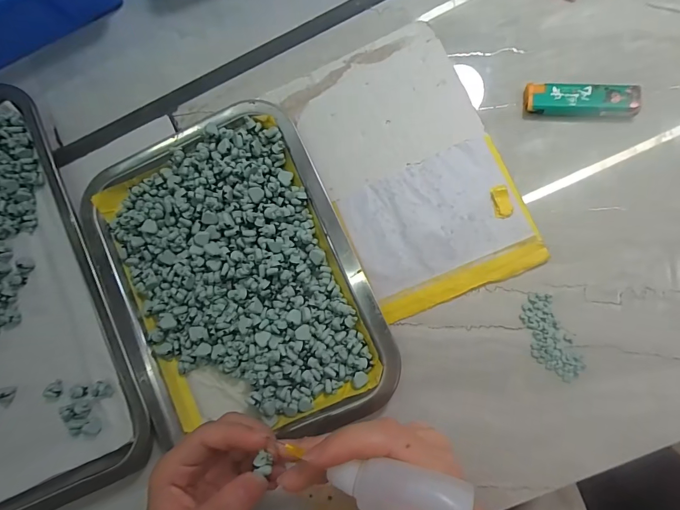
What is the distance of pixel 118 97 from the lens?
33.2cm

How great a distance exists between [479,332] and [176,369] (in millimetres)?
243

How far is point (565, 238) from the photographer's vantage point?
0.959 ft

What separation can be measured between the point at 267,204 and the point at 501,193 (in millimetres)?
179

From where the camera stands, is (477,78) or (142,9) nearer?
(477,78)

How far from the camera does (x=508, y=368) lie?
0.962 feet

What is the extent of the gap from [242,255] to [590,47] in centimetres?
31.5

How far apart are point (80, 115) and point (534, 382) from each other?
443 millimetres

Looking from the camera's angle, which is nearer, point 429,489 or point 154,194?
point 429,489

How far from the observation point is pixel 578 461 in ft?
0.922

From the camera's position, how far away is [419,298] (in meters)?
0.299

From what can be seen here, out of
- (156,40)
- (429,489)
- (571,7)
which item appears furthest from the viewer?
(156,40)

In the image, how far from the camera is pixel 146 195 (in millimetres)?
322

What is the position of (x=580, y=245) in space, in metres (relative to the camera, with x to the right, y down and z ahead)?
(0.181, -0.007, 0.291)

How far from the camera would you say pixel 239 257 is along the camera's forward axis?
29.7 cm

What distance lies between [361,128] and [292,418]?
0.235m

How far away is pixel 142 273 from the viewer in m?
0.314

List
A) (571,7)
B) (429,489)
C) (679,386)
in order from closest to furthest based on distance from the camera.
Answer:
(429,489) < (679,386) < (571,7)

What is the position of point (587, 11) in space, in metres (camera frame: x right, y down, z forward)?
(0.194, -0.190, 0.303)

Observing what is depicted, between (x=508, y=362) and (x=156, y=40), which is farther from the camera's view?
(x=156, y=40)

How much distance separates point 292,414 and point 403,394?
3.39 inches

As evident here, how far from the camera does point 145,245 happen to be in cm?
31.7

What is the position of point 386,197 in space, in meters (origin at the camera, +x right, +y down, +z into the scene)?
(0.037, -0.045, 0.307)
